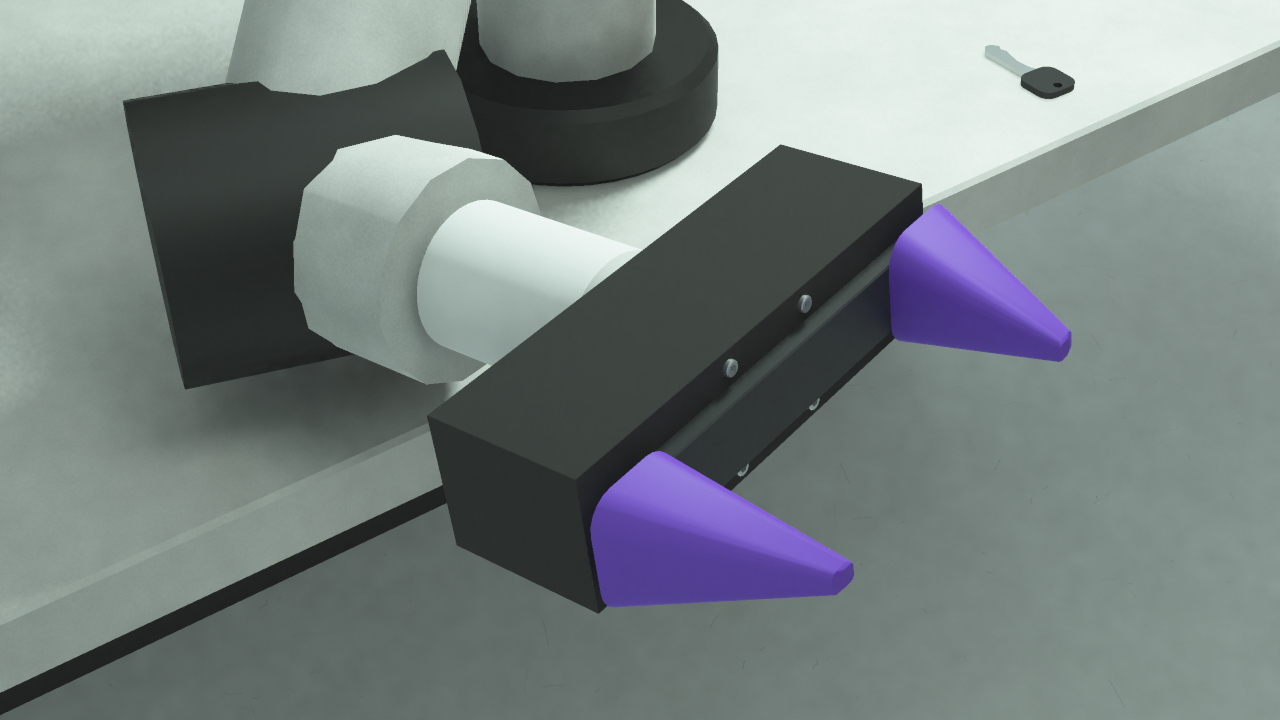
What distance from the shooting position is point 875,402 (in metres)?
1.865

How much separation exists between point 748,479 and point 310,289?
4.040 ft

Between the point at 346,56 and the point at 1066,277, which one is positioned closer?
the point at 346,56

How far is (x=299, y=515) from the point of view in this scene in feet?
2.028

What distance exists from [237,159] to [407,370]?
82mm

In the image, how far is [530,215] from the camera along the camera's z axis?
558 millimetres

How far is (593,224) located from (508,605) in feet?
3.163

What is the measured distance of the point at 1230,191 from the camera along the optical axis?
2159 mm

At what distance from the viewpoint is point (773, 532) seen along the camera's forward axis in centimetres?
44.9

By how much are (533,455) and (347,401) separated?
198mm

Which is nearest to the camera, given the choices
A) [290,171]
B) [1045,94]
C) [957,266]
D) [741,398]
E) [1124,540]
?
[741,398]

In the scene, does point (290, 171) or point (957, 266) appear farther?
point (290, 171)

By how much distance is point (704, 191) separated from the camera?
746 millimetres

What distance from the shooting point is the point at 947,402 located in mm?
1864

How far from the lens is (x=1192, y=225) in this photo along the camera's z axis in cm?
210.6

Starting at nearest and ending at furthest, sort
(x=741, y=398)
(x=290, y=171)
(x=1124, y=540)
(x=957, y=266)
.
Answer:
(x=741, y=398) → (x=957, y=266) → (x=290, y=171) → (x=1124, y=540)

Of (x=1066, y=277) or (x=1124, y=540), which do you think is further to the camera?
(x=1066, y=277)

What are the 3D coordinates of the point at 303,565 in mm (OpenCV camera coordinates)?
(-301, 184, 1681)

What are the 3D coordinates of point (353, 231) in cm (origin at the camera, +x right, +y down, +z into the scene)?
(-8.5, -3.8, 55.6)

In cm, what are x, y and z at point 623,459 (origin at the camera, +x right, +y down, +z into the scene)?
(-0.4, 2.5, 46.6)

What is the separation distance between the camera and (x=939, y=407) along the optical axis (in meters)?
1.858

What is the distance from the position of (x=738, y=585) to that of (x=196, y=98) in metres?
0.250

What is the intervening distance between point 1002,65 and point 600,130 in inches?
7.90
